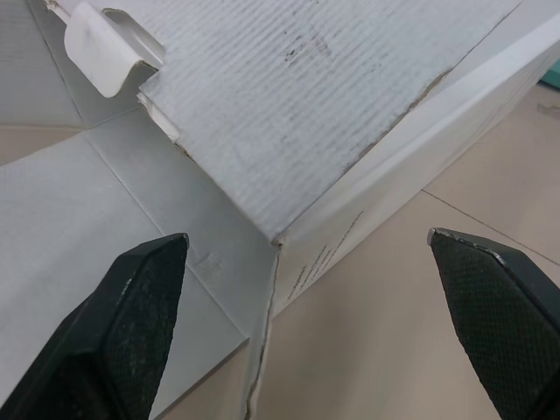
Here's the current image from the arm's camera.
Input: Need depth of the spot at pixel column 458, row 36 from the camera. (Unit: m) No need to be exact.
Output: 0.09
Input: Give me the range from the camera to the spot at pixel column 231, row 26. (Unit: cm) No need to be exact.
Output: 9
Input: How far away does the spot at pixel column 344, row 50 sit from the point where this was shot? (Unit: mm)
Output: 86
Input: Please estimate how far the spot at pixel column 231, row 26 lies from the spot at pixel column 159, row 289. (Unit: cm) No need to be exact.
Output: 7
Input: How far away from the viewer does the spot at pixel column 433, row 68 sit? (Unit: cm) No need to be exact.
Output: 8
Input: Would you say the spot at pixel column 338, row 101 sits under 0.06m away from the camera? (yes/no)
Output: No
